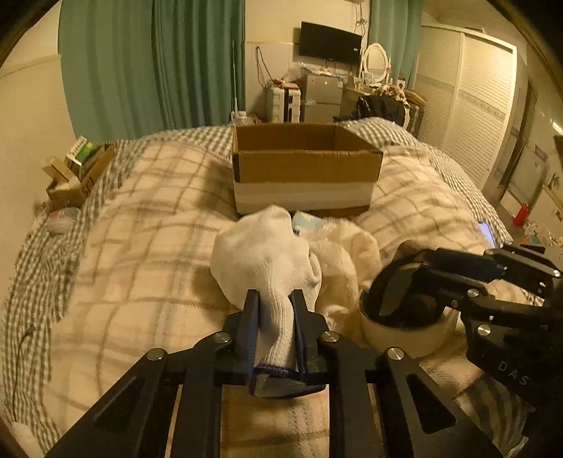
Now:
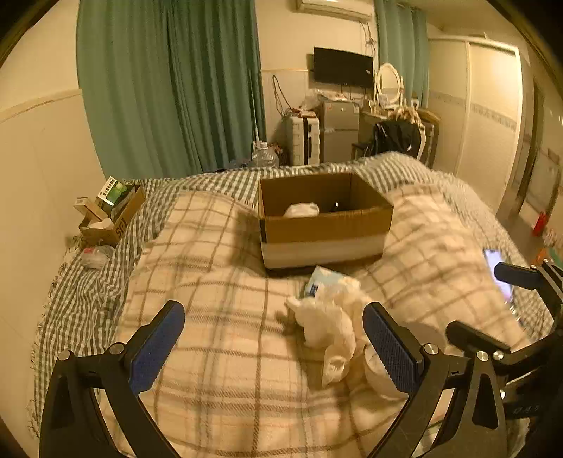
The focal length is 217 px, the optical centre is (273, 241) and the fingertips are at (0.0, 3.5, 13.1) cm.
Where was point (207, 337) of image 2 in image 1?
[164, 286]
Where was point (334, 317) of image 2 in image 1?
[332, 253]
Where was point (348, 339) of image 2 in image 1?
[351, 280]
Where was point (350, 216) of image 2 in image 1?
[336, 156]
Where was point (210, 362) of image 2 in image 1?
[165, 315]
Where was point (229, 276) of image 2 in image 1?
[195, 218]
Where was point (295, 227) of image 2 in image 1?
[273, 163]
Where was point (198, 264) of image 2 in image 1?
[162, 208]
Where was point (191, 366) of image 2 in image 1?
[141, 322]
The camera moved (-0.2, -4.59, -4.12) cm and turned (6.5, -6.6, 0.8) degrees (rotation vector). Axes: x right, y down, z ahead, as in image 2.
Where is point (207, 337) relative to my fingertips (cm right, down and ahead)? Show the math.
In image 1: (164, 286)
Lens distortion: too large to triangulate
Estimated depth ≈ 20.7 cm
Right of the camera ≈ -7.0 cm
Down from the camera ≈ 10.2 cm
Offset = (right, down, depth) - fingertips = (-7.0, 10.2, 20.7) - (0.0, 3.5, 13.1) = (-7.0, 6.7, 7.6) cm
Would closing now pinch that exact spot? no
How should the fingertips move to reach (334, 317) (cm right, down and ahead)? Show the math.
In image 1: (332, 253)
Lens distortion: too large to triangulate
Estimated depth ≈ 18.8 cm
Right of the camera ≈ 5.8 cm
Down from the camera ≈ 7.1 cm
Offset = (right, down, depth) - fingertips = (5.8, 7.1, 18.8) - (0.0, 3.5, 13.1) = (5.8, 3.6, 5.7) cm
Would closing now pinch that exact spot? no
